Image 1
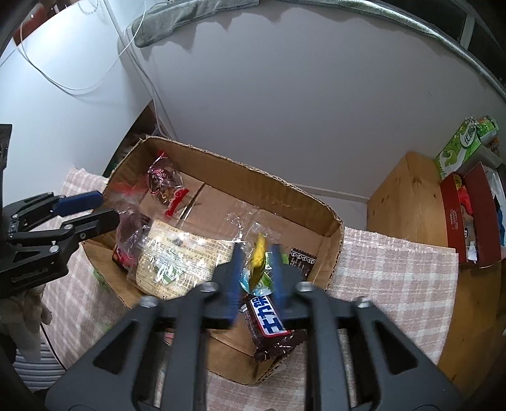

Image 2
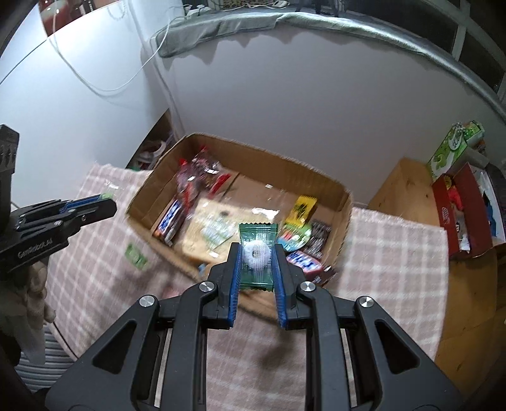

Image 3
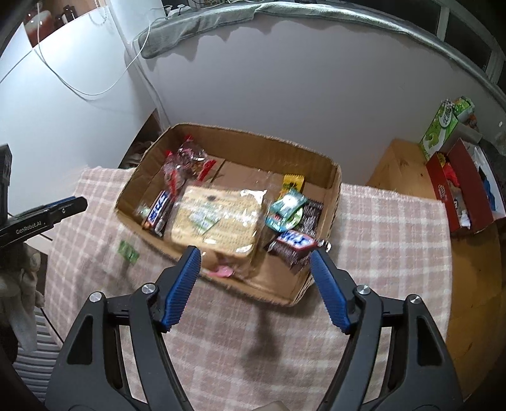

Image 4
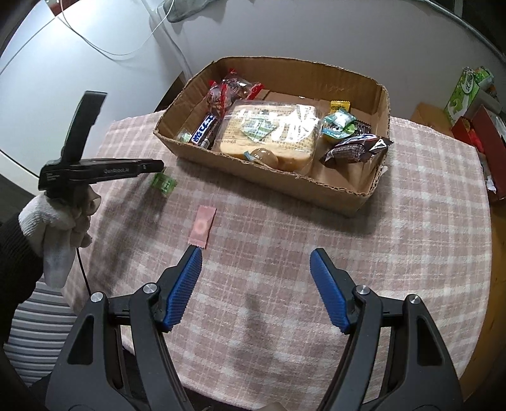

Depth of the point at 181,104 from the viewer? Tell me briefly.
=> Estimated at 239 mm.
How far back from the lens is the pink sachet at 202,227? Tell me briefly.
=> 217 mm or so.
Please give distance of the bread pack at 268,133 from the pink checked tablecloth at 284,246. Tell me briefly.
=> Looks like 121 mm.
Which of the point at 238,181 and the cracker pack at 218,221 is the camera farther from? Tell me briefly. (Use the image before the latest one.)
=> It's the point at 238,181.
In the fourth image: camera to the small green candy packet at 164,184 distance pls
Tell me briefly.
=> Roughly 256 mm from the viewpoint.
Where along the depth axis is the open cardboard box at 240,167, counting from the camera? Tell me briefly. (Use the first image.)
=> The camera is 184 mm from the open cardboard box at 240,167.
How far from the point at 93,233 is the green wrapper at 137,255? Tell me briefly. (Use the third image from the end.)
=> roughly 137 mm
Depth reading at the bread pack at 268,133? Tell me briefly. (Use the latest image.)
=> Roughly 201 mm from the viewpoint.
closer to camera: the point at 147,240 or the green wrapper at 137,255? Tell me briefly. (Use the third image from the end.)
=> Should be the point at 147,240.
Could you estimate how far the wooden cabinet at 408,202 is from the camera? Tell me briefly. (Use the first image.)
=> Maybe 500 mm.
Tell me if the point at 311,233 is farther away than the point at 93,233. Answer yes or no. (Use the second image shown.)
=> No
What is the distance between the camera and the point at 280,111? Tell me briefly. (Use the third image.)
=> Roughly 635 mm.
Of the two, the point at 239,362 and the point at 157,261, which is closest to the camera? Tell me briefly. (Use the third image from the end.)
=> I'd say the point at 239,362.
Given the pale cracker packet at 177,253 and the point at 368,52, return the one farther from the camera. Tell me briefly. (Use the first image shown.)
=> I think the point at 368,52.
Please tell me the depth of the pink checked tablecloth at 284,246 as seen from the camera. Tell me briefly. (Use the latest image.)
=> Approximately 193 mm.
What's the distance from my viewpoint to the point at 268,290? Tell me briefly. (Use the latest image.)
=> 179 mm, roughly.
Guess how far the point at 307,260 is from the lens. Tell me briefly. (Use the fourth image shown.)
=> Close to 183 mm.
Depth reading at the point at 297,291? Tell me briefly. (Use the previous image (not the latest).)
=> It's 161 mm away.
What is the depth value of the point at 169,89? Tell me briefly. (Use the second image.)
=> The camera is 610 mm from the point at 169,89.
